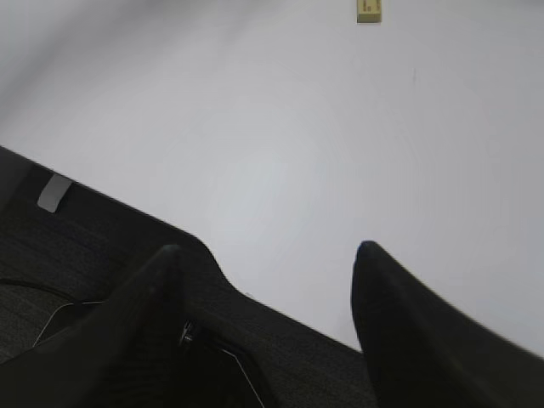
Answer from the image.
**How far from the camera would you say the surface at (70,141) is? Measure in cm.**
about 37.6 cm

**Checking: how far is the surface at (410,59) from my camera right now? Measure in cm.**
about 38.0 cm

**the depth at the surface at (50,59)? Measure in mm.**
about 411 mm

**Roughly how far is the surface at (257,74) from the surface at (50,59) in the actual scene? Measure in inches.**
about 8.1 in

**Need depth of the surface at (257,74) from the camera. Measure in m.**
about 0.386 m

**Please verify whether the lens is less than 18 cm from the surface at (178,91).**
no

